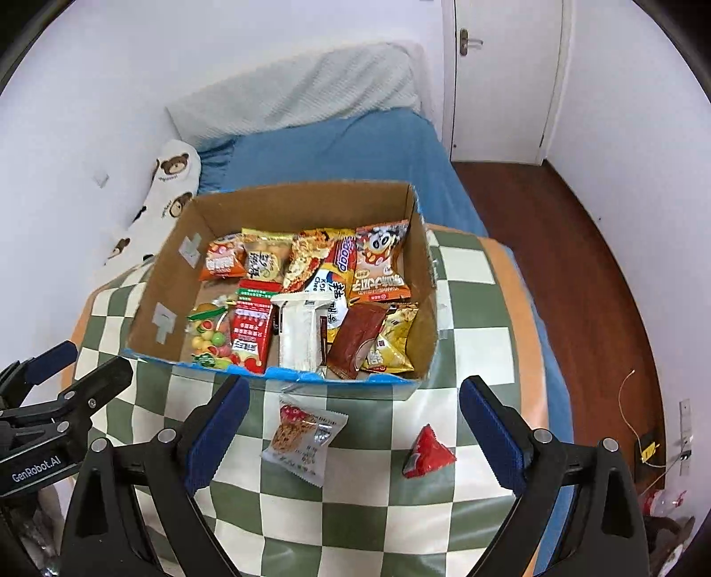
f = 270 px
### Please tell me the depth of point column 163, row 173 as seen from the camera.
About 120.5 cm.

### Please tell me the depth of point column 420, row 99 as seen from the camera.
About 144.7 cm.

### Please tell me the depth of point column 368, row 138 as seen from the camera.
About 130.8 cm.

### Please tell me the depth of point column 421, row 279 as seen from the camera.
About 33.2 cm.

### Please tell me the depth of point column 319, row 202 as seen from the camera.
About 40.2 cm.

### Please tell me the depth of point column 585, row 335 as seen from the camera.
About 113.4 cm.

